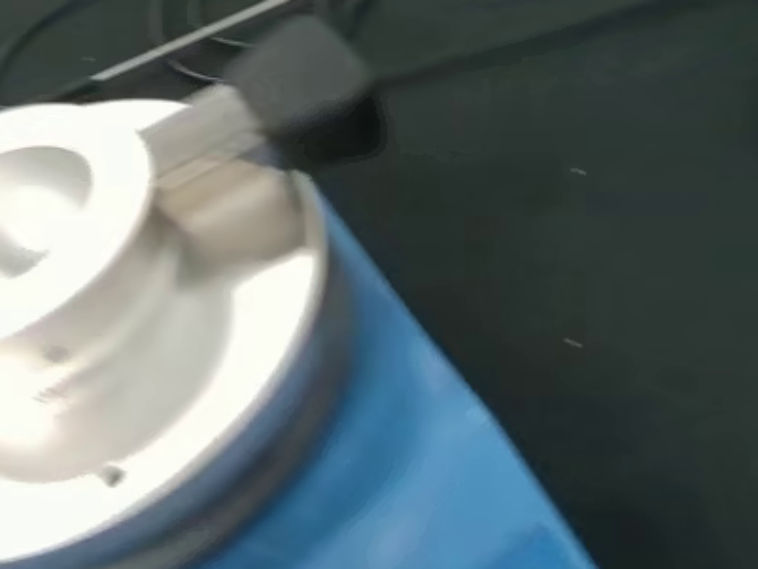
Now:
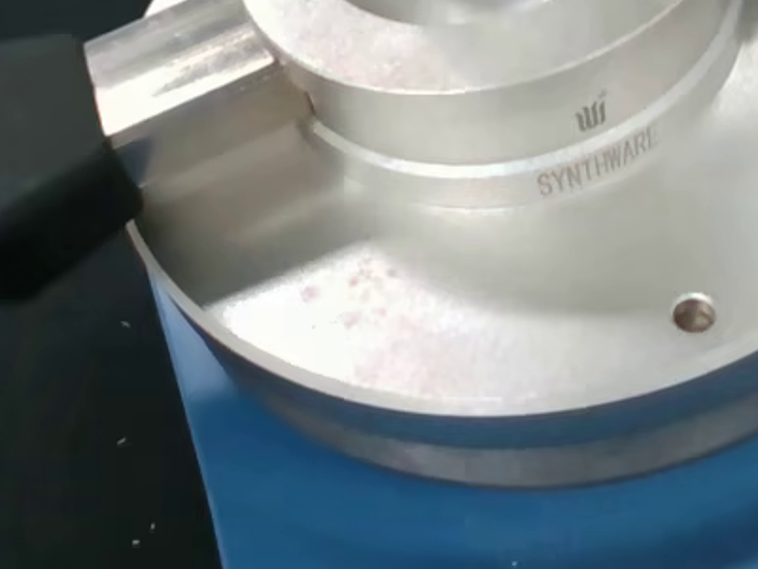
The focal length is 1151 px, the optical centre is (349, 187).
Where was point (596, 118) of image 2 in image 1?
[60, 354]
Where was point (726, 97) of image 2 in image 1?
[168, 330]
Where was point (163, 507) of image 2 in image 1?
out of view
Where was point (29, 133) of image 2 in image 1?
out of view
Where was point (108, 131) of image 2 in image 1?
out of view
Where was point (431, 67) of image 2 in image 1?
out of view
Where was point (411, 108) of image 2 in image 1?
out of view
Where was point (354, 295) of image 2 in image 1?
out of view
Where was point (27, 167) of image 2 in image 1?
out of view
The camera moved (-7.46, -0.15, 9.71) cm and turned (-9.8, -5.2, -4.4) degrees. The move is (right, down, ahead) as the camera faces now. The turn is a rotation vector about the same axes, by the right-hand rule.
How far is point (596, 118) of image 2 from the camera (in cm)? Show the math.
Same point in image 1: (60, 354)
Lens distortion: small
With the camera's turn undone = (60, 354) rotated by (9.8, 5.2, 4.4) degrees = (167, 137)
Parallax in x = 167 - 596 = -429 px
Pixels from centre = 167 - 349 = -182 px
Depth = (focal length × move right - pixels from centre × move ahead) / parallax = (1151 × (-7.46) - (-182) × 9.71) / (-429) = (-8586.46 - (-1767.22)) / (-429) = -6819.24 / (-429) = 15.9 cm
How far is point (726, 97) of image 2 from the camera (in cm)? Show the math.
Same point in image 1: (168, 330)
Lens distortion: small
With the camera's turn undone = (168, 330) rotated by (9.8, 5.2, 4.4) degrees = (272, 122)
Parallax in x = 272 - 726 = -454 px
Pixels from centre = 272 - 349 = -77 px
Depth = (focal length × move right - pixels from centre × move ahead) / parallax = (1151 × (-7.46) - (-77) × 9.71) / (-454) = (-8586.46 - (-747.67)) / (-454) = -7838.79 / (-454) = 17.3 cm
